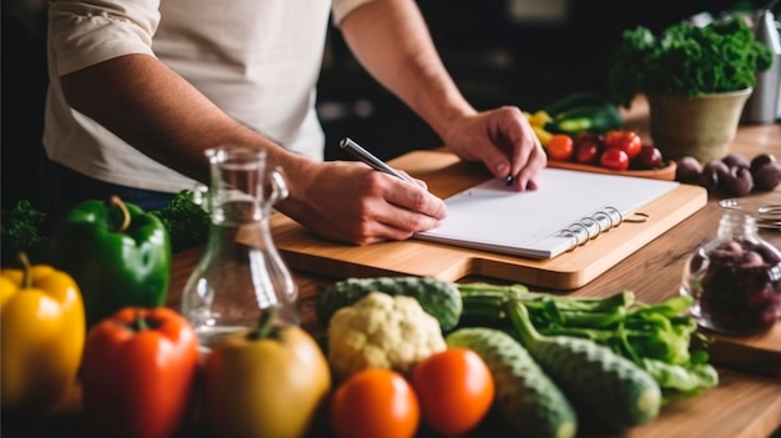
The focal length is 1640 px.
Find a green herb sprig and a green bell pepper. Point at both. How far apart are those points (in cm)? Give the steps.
Green herb sprig: at (688, 60), depth ≈ 199.4 cm
Green bell pepper: at (114, 256), depth ≈ 131.8 cm
Gap across the image ≈ 62.3 cm
Depth gap = 199.4 - 131.8 = 67.6 cm
Straight-line distance = sqrt(gap across the image^2 + depth gap^2) = sqrt(62.3^2 + 67.6^2) = 91.9 cm
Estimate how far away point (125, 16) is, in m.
1.670
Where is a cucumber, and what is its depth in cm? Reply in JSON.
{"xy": [591, 376], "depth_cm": 120.6}
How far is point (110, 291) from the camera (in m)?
1.322
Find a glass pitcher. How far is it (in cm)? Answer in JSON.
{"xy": [238, 250], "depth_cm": 129.4}
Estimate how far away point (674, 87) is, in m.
2.016
